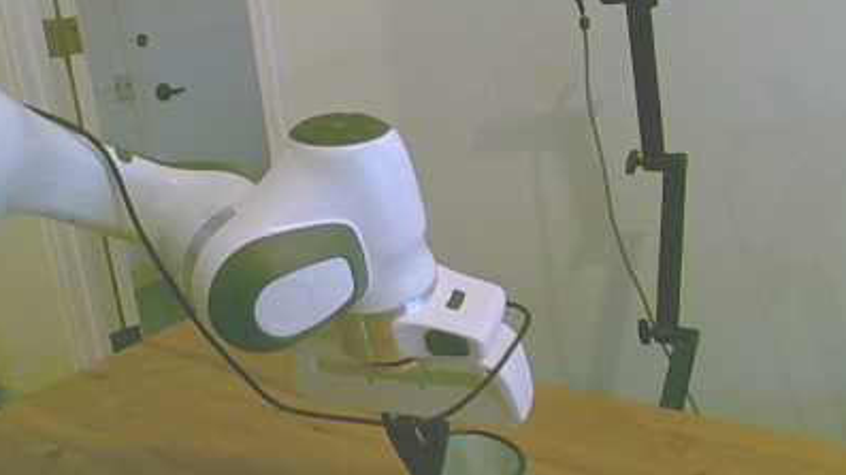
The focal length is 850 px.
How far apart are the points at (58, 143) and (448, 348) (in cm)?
30.1
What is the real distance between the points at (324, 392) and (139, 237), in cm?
20.8
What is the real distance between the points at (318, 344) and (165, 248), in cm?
15.1
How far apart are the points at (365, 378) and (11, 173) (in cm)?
33.5
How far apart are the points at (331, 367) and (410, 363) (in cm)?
7.9
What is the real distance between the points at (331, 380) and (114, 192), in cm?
23.8
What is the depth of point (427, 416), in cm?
68.4
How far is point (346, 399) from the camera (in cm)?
70.2
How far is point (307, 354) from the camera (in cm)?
69.2
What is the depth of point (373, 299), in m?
0.597
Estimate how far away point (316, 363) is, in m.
0.697
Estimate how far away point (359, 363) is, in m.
0.676
